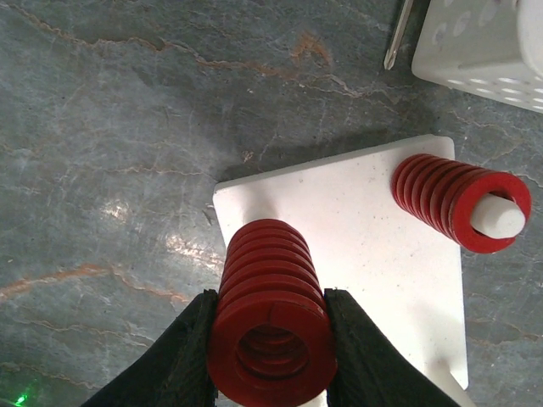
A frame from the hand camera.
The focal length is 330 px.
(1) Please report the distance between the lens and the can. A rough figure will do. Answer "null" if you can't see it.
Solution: null
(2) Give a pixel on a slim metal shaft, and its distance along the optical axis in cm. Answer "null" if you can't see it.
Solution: <397, 38>, 16 cm
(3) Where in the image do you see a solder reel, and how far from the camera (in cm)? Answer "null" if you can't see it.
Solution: null
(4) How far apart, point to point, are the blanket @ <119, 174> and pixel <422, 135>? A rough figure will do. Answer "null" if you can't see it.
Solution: null
